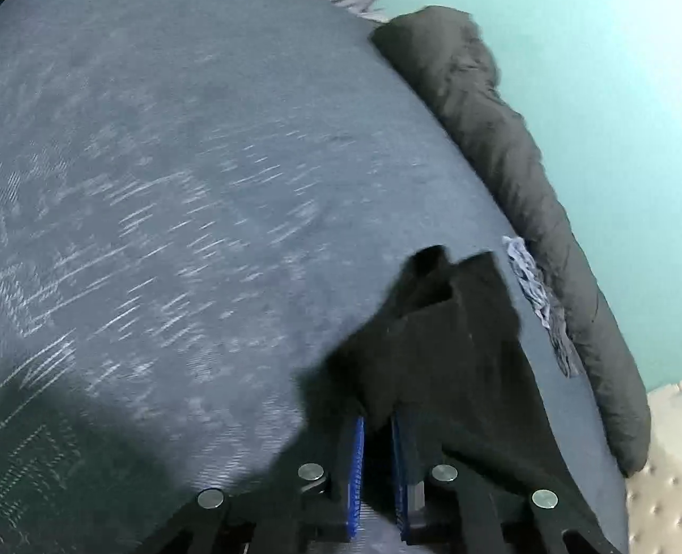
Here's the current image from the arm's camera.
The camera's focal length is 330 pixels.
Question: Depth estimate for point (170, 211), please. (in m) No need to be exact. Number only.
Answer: 0.12

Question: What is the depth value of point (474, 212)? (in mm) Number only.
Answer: 539

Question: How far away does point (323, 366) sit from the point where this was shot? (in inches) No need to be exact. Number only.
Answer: 6

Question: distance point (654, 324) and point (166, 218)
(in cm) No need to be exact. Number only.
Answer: 167

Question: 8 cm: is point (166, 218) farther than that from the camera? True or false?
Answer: true

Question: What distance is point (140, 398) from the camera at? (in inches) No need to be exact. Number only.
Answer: 3

